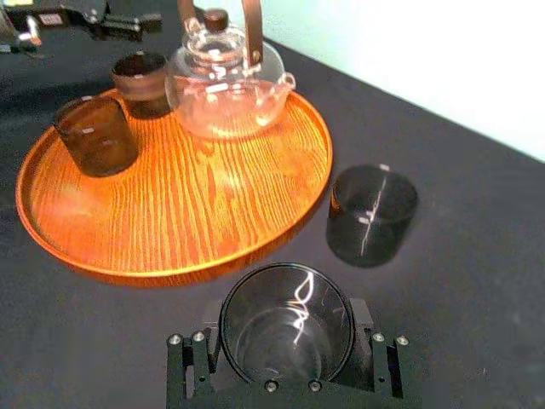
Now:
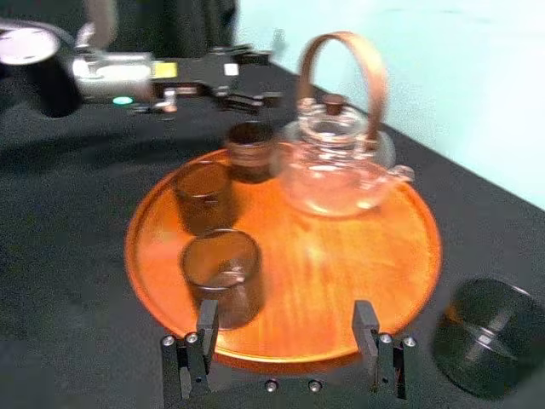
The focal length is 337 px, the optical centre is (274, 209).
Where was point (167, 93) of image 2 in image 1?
[29, 25]
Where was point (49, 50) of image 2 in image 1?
out of view
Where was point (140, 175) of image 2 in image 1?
[27, 126]
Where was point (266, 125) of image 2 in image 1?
[157, 55]
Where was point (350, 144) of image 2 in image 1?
[238, 60]
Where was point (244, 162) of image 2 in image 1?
[138, 96]
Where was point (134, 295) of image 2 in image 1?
[34, 243]
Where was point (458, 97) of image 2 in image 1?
[345, 7]
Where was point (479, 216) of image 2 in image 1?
[370, 120]
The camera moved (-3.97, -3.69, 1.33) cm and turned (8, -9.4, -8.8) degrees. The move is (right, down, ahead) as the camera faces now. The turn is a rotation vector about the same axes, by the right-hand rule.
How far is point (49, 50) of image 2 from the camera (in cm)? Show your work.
In image 1: out of view, so can't triangulate
Depth ~ 34.9 cm
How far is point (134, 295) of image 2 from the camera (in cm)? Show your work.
In image 1: (34, 243)
Lens distortion: small
With the camera's turn undone = (34, 243) rotated by (-8, 9.4, 8.8) degrees = (101, 255)
Parallax in y = 255 - 295 = -40 px
Pixels from centre = 255 - 209 = 46 px
Depth = (focal length * move down - pixels from centre * move ahead) / parallax = (337 * (-3.69) - 46 * 1.33) / (-40) = (-1243.53 - 61.18) / (-40) = -1304.71 / (-40) = 32.6 cm
